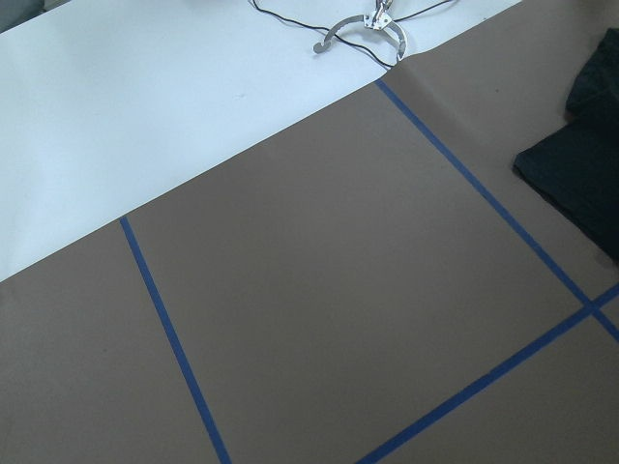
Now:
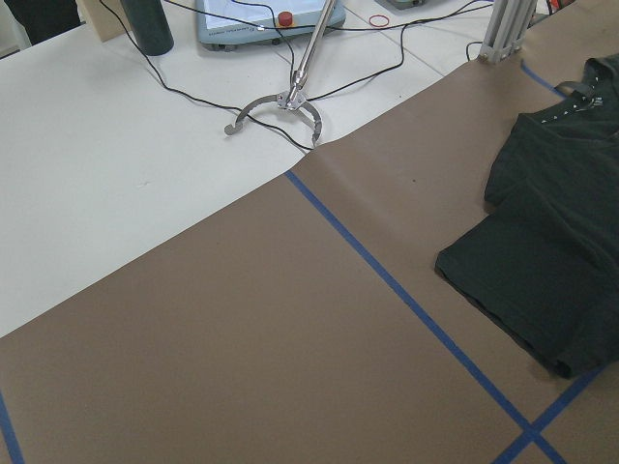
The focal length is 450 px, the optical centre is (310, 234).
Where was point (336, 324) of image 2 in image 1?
[417, 211]
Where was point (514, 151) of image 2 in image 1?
[599, 64]
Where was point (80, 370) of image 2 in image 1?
[201, 236]
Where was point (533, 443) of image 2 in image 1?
[592, 315]
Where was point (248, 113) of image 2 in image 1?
[335, 33]
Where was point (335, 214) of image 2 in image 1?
[420, 118]
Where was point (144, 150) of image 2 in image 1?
[239, 66]
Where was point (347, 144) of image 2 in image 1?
[434, 56]
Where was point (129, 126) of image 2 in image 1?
[225, 44]
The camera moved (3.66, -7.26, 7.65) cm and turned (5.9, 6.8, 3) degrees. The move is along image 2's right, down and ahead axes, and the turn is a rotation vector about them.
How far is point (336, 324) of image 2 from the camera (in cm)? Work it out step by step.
In image 1: (417, 211)
Lens distortion: small
Corrected for the turn = (417, 211) rotated by (-5.9, -6.8, -3) degrees = (362, 253)
Disparity in y = 253 - 324 = -71 px
Pixels from centre = 253 - 234 = 19 px
Depth = (focal length * move down - pixels from centre * move ahead) / disparity = (450 * (-7.26) - 19 * 7.65) / (-71) = (-3267 - 145.35) / (-71) = -3412.35 / (-71) = 48.1 cm
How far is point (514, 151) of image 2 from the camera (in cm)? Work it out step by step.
In image 1: (599, 64)
Lens distortion: small
Corrected for the turn = (599, 64) rotated by (-5.9, -6.8, -3) degrees = (514, 112)
Disparity in y = 112 - 151 = -39 px
Pixels from centre = 112 - 234 = -122 px
Depth = (focal length * move down - pixels from centre * move ahead) / disparity = (450 * (-7.26) - (-122) * 7.65) / (-39) = (-3267 - (-933.3)) / (-39) = -2333.7 / (-39) = 59.8 cm
